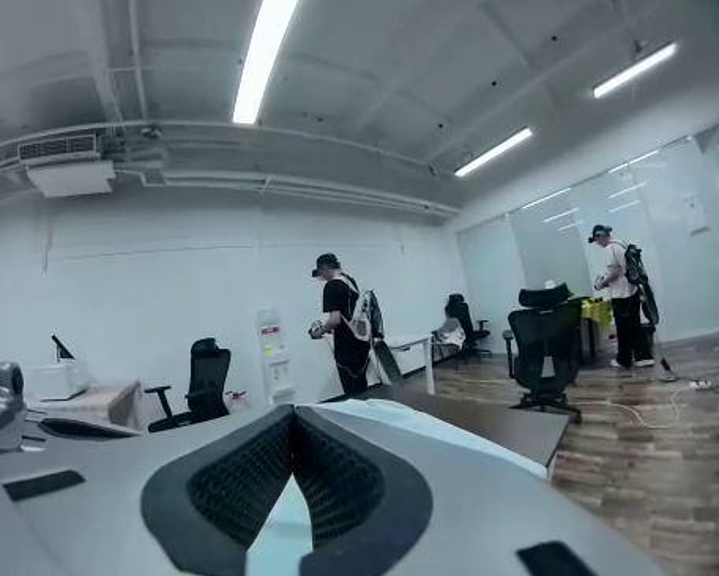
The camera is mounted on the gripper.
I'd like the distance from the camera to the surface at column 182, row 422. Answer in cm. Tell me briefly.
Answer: The camera sees the surface at column 182, row 422 at a depth of 136.2cm.
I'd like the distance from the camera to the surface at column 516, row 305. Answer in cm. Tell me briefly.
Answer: The camera sees the surface at column 516, row 305 at a depth of 387.3cm.
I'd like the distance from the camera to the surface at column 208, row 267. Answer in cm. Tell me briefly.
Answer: The camera sees the surface at column 208, row 267 at a depth of 226.5cm.
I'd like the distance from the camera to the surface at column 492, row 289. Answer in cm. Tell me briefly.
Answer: The camera sees the surface at column 492, row 289 at a depth of 422.2cm.
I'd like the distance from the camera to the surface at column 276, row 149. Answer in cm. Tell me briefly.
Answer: The camera sees the surface at column 276, row 149 at a depth of 258.5cm.
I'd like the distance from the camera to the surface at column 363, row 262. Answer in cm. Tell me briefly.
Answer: The camera sees the surface at column 363, row 262 at a depth of 349.8cm.
